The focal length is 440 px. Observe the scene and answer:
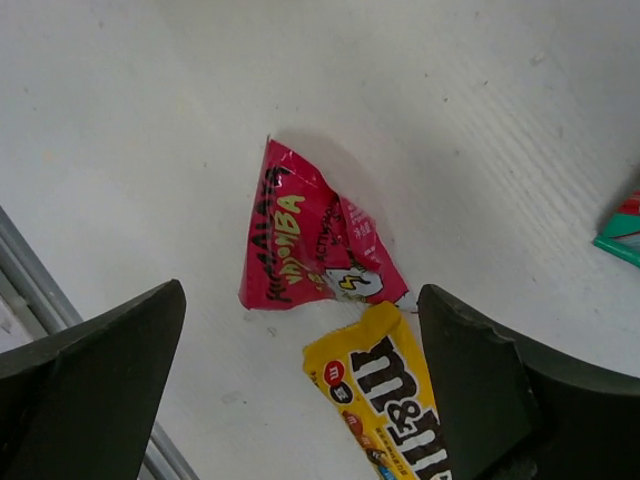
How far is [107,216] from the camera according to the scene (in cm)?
25.5

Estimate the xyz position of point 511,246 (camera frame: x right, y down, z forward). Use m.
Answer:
(0.087, 0.003, 0.197)

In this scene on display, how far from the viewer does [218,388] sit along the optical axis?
0.254 meters

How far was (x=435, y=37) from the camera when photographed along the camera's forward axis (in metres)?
0.191

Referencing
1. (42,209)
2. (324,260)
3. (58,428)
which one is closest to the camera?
(58,428)

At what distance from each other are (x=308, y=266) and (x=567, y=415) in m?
0.141

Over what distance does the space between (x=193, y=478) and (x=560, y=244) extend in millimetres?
253

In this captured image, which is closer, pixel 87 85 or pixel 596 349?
pixel 596 349

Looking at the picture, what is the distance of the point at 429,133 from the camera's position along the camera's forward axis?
198 millimetres

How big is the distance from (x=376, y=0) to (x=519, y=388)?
0.178 metres

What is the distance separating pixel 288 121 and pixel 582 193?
13.6 cm

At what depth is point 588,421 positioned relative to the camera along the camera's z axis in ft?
0.188

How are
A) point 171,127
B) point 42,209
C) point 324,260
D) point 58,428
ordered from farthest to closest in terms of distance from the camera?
point 42,209
point 171,127
point 324,260
point 58,428

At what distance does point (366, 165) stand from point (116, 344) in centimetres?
14.2

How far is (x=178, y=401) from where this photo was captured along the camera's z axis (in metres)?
0.265

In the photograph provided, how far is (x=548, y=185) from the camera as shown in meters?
0.188

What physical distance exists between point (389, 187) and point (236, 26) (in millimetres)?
109

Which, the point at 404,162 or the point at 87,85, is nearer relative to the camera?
the point at 404,162

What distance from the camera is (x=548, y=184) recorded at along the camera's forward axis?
18.8 centimetres

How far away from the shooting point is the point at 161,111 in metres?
0.233

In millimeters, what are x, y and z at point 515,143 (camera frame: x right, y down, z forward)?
(85, -42, 189)

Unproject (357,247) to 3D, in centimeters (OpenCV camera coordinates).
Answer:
(1.6, 0.3, 18.7)

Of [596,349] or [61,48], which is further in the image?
[61,48]
